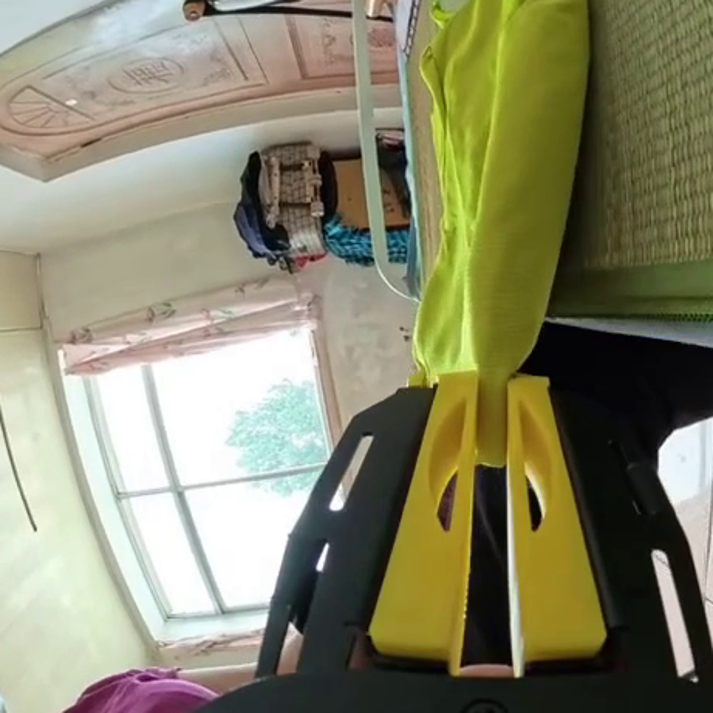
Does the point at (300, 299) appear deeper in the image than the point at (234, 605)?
No.

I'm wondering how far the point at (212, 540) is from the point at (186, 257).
approx 2.7 m

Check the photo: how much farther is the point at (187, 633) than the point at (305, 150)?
Depth difference is 1.6 m.

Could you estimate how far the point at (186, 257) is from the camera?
Roughly 3.5 m from the viewpoint.

